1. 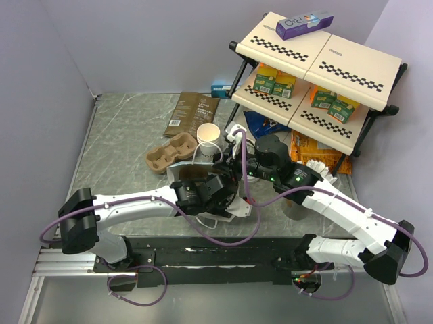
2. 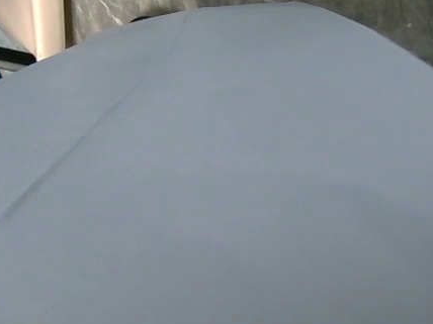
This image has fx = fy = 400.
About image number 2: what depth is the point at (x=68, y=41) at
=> 42.1cm
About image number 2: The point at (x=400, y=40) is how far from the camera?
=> 20.3cm
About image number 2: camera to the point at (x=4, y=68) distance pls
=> 42.6cm
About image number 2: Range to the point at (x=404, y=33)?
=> 20.1cm
